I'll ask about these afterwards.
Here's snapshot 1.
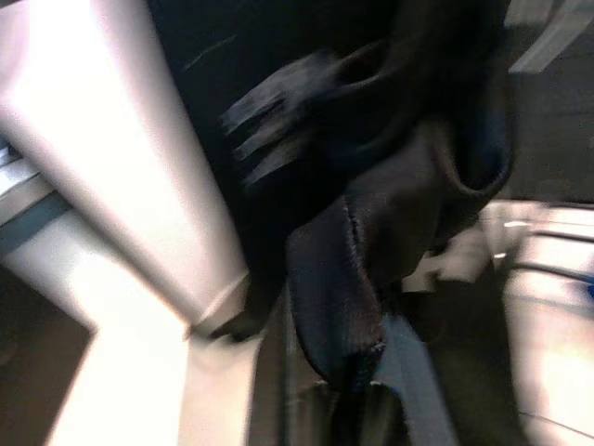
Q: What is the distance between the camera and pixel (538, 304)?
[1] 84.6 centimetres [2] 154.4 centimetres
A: 1
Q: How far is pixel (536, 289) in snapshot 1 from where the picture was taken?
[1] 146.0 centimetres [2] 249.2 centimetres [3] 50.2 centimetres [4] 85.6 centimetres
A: 4
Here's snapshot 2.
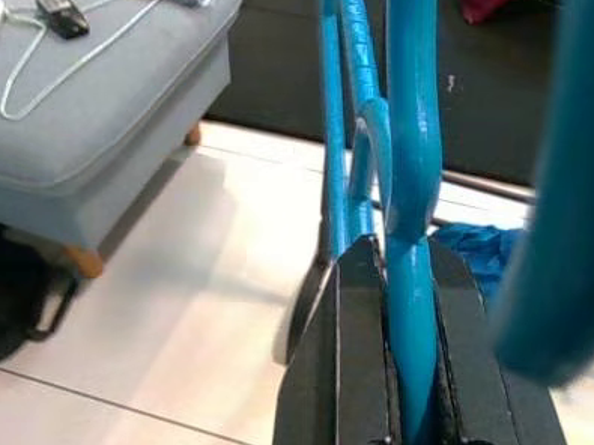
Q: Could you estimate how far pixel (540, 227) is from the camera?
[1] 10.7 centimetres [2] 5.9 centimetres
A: 2
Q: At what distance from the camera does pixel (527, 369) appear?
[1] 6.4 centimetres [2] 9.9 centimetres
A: 1
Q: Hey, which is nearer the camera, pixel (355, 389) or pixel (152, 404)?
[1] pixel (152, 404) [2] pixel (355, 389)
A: 2
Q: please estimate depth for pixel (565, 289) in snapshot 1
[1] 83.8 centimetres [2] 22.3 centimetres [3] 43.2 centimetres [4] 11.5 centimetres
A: 1
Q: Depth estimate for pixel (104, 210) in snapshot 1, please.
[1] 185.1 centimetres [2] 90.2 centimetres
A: 2
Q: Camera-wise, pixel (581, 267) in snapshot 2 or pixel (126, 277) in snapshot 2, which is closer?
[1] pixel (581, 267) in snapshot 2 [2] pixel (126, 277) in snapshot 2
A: 1
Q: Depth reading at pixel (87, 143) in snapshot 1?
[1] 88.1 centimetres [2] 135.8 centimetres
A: 1
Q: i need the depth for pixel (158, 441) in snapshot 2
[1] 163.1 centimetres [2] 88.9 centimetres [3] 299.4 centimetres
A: 2
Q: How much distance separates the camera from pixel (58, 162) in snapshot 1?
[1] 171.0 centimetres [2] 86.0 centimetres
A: 2
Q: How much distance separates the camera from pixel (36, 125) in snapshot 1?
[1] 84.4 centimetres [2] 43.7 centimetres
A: 1
